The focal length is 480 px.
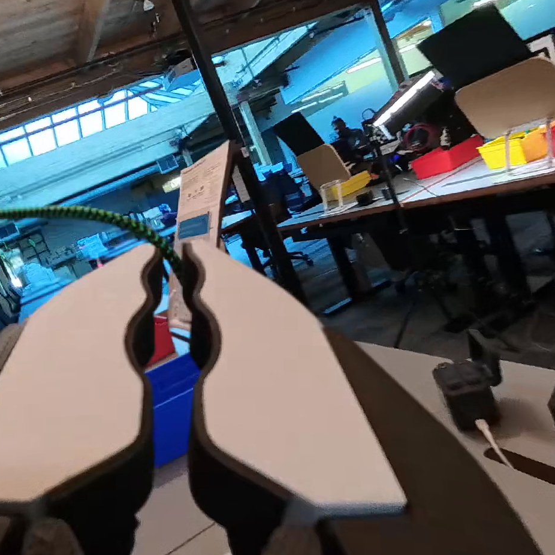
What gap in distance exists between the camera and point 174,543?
0.59m

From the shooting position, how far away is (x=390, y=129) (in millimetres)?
2140

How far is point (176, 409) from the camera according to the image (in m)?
0.78

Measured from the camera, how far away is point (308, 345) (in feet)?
0.32

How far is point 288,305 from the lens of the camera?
106mm
